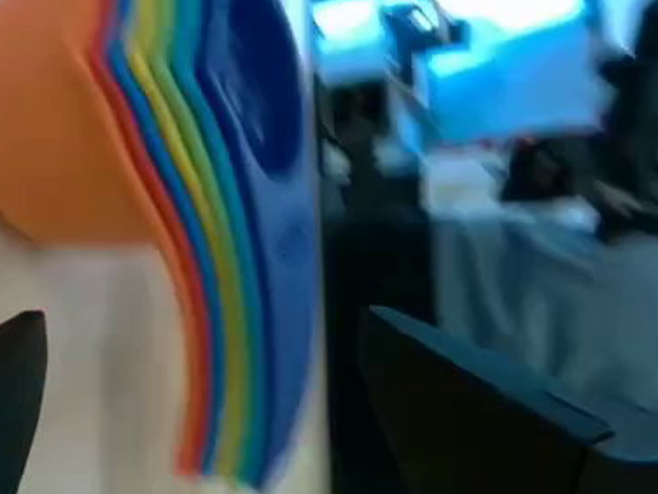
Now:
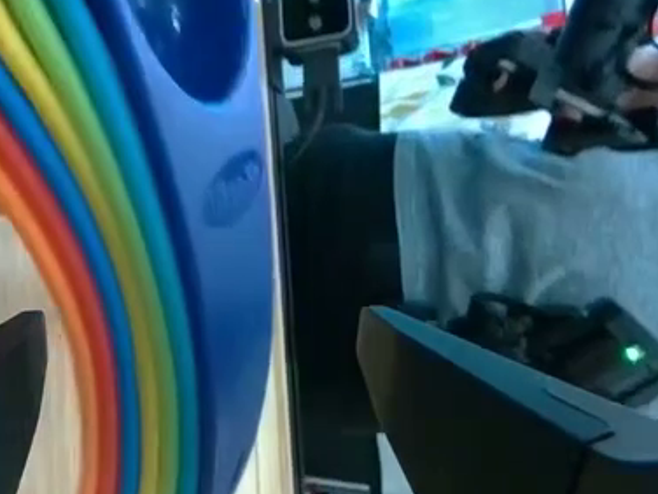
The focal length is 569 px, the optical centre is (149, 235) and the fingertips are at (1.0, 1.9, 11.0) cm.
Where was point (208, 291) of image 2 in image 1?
[276, 307]
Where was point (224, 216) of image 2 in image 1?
[289, 258]
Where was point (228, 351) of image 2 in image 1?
[287, 347]
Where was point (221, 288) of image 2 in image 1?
[285, 305]
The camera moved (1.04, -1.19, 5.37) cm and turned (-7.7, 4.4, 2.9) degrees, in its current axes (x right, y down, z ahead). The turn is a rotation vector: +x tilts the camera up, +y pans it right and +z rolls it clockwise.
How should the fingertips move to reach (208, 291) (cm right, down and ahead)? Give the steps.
Same point in image 1: (276, 307)
Lens distortion: small
Without the rotation = (276, 307) rotated by (7.7, -4.4, -2.9) degrees = (232, 224)
Parallax in y = 224 − 291 = -67 px
Pixels from centre = 224 − 235 = -11 px
Depth = (focal length × move down − pixels from centre × move ahead) / parallax = (569 × (-1.19) − (-11) × 5.37) / (-67) = (-677.11 − (-59.07)) / (-67) = -618.04 / (-67) = 9.2 cm
Right of the camera = (x − centre x) × depth / focal length = (208 − 149) × 9.2 / 569 = 1.0 cm
Down from the camera = (y − centre y) × depth / focal length = (291 − 235) × 9.2 / 569 = 0.9 cm
Offset = (right, down, depth) − fingertips = (1.0, 0.9, 9.2) − (1.0, 1.9, 11.0) = (0.0, -1.0, -1.8) cm
Between the fingers? maybe
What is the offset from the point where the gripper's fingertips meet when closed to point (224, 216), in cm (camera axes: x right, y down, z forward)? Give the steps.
Same point in image 1: (289, 258)
Lens distortion: small
Without the rotation = (289, 258) rotated by (7.7, -4.4, -2.9) degrees = (243, 176)
Parallax in y = 176 − 216 = -40 px
Pixels from centre = 176 − 235 = -59 px
Depth = (focal length × move down − pixels from centre × move ahead) / parallax = (569 × (-1.19) − (-59) × 5.37) / (-40) = (-677.11 − (-316.83)) / (-40) = -360.28 / (-40) = 9.0 cm
Right of the camera = (x − centre x) × depth / focal length = (224 − 149) × 9.0 / 569 = 1.2 cm
Down from the camera = (y − centre y) × depth / focal length = (216 − 235) × 9.0 / 569 = -0.3 cm
Offset = (right, down, depth) − fingertips = (1.2, -0.3, 9.0) − (1.0, 1.9, 11.0) = (0.2, -2.2, -2.0) cm
Between the fingers? no
